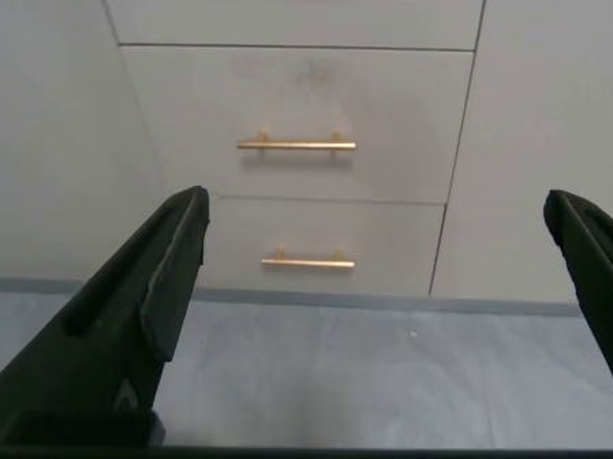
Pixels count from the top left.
Input: quick one: does the drawer at 217,92 move right or left to get to the gold handle?
Output: right
Input: To head to the drawer at 217,92, should the gold handle move down or up in the image?
Output: up
